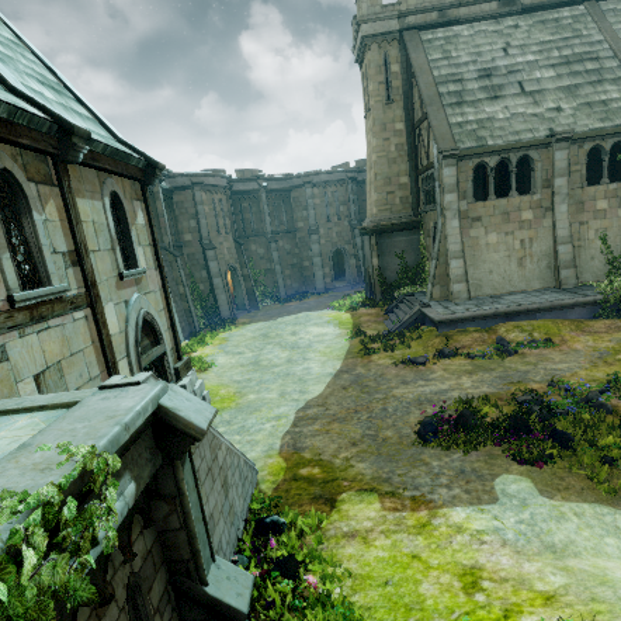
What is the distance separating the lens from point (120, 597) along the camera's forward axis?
3939mm

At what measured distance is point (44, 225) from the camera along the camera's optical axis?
26.3 feet

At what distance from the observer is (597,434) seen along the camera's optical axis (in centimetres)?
959

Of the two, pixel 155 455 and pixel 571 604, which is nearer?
pixel 155 455

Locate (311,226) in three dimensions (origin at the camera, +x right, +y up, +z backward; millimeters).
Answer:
(42, 7278, -41297)

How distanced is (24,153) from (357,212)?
1472 inches

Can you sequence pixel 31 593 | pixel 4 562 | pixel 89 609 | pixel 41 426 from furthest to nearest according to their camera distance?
pixel 41 426 > pixel 89 609 > pixel 31 593 > pixel 4 562

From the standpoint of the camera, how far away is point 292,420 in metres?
12.9

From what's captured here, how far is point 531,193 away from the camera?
2166 centimetres

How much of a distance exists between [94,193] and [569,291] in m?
19.2

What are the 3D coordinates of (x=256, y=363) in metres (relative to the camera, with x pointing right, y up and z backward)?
(-2.40, -2.41, -19.73)

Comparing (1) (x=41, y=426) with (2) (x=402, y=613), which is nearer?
(1) (x=41, y=426)

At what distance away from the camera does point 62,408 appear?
4705 millimetres

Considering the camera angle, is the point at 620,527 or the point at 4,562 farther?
the point at 620,527

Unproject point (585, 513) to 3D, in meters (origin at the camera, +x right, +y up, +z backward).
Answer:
(4.75, -3.53, -7.53)

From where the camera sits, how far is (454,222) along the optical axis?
21.5 metres

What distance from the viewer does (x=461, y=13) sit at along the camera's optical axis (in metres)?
25.6

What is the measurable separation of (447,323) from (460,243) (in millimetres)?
4731

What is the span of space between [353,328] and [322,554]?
17.1m

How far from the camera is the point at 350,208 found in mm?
42296

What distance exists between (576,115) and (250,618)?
24111 mm

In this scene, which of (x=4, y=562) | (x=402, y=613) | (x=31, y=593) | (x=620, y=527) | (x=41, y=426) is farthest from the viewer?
(x=620, y=527)

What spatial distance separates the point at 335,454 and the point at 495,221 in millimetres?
15693
